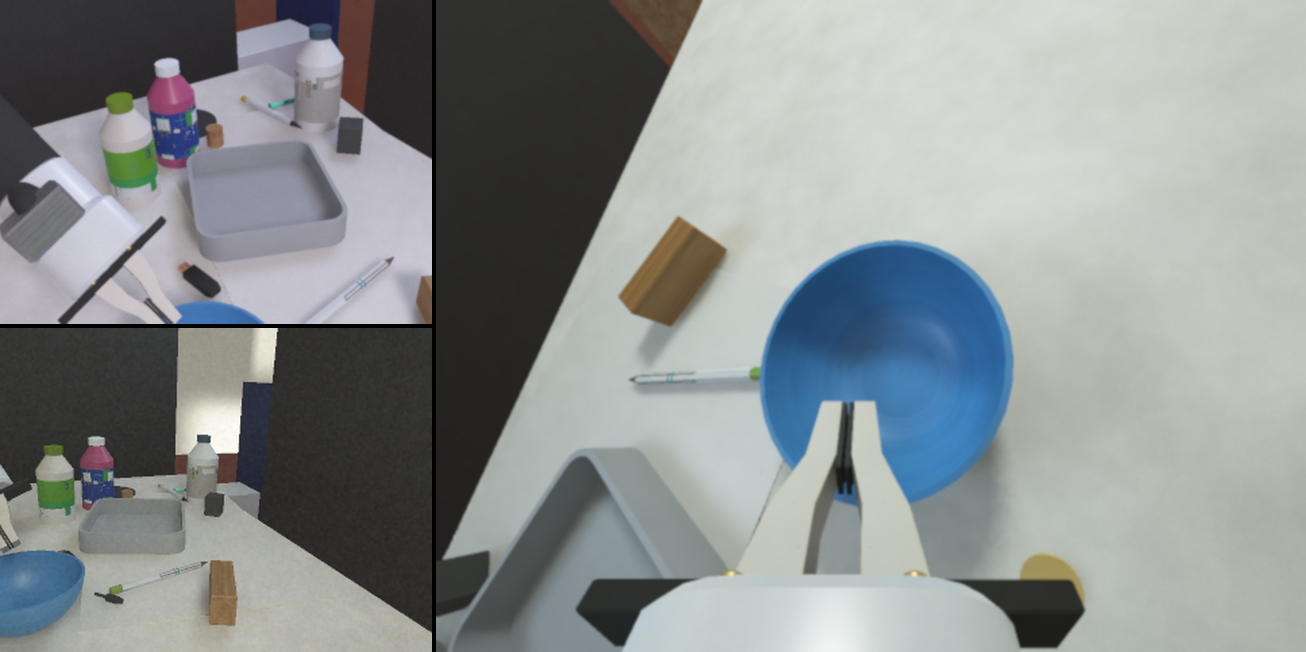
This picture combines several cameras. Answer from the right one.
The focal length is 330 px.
### For my depth test, please say which of the bowl near (893, 356) and the block near (671, 274) is the farther object.
The block.

### What's the range from the camera to the pencil near (698, 376)? Round it.
0.25 metres.

### How much is the distance from the bowl near (893, 356) to the pencil near (698, 376)? Round it.
0.15 metres.

